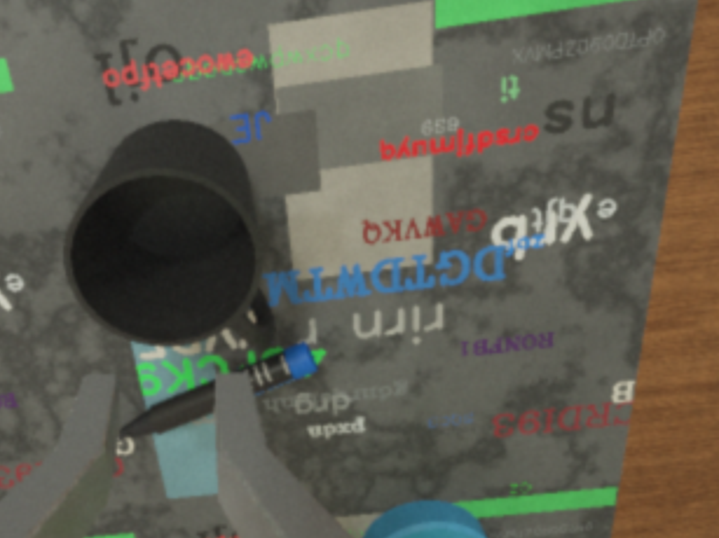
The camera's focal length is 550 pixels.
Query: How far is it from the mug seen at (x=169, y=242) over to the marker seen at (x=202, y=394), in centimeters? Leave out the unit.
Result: 10.1
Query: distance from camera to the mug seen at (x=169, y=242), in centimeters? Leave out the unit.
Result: 29.9
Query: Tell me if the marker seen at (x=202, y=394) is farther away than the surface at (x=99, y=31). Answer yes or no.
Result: Yes
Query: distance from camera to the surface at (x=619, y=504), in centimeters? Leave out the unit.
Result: 183.0
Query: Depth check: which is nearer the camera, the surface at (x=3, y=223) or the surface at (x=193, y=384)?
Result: surface at (x=3, y=223)
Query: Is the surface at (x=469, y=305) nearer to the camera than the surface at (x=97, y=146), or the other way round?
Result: surface at (x=97, y=146)
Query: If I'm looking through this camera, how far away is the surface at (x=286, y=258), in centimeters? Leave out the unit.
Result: 32.6
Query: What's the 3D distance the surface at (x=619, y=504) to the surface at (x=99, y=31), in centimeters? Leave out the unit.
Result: 190.8
